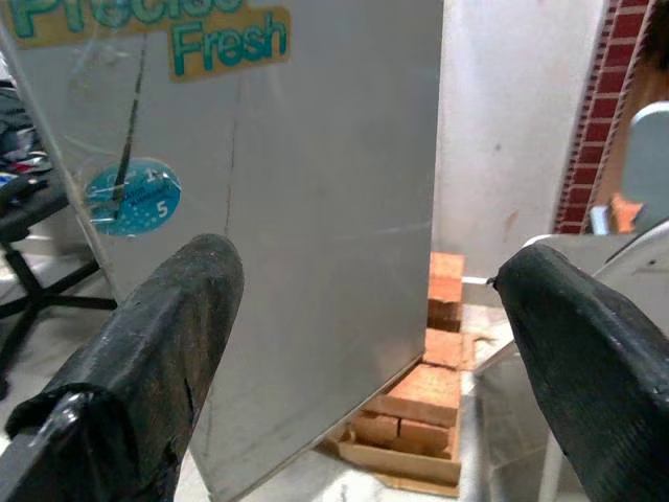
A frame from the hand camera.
The spot at pixel (510,103) lies at roughly 34.6 in from the camera.
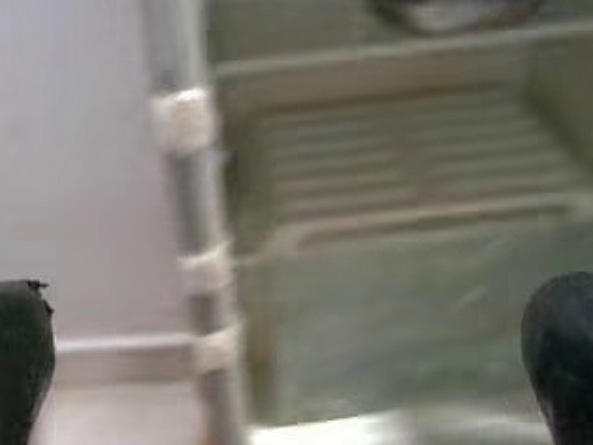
The spot at pixel (356,149) lies at roughly 31.0 in from the camera.
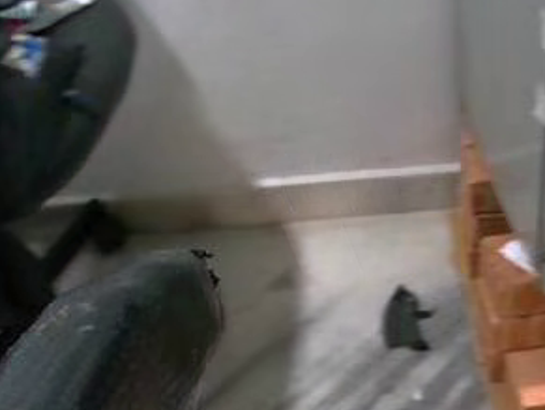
The spot at pixel (47,19) lies at roughly 37.7 in from the camera.
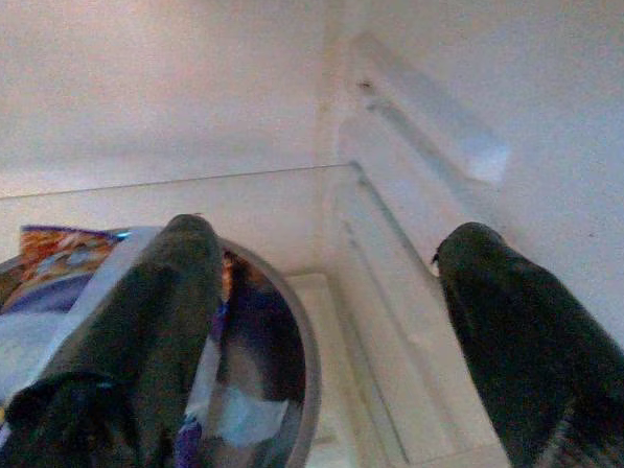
The spot at pixel (349,191) lies at roughly 12.7 in from the camera.
